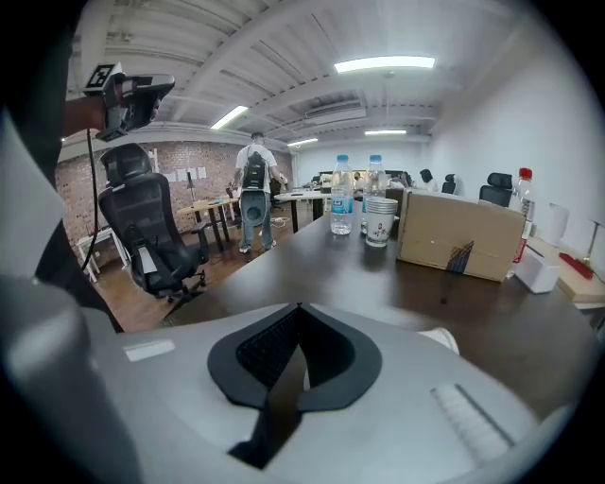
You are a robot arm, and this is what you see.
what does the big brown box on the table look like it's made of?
it looks like it's made of cardboard.
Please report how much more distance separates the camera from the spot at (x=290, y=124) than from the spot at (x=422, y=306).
about 3.302 meters
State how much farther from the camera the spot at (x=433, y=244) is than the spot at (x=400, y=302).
about 0.042 meters
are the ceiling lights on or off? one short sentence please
the ceiling lights are on.
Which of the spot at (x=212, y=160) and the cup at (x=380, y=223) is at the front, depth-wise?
the cup at (x=380, y=223)
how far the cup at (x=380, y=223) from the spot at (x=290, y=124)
about 4.484 meters
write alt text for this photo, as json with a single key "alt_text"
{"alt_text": "fisheye view of an office with water bottles, paper cups and a cardboard box on a dark table, and a person standing in the background"}
